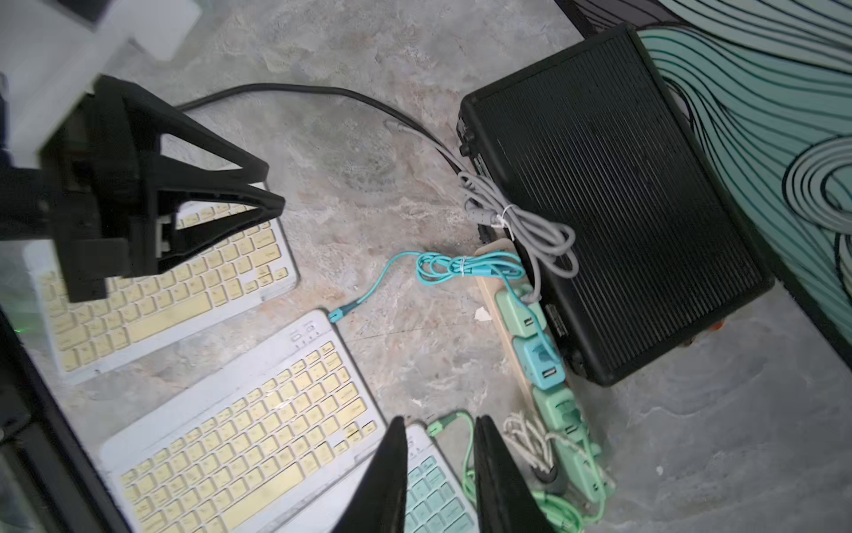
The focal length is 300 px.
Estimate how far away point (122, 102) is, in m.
0.147
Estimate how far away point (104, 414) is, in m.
0.301
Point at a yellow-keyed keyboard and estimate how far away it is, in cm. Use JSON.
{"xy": [250, 450], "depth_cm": 30.3}
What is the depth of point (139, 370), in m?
0.308
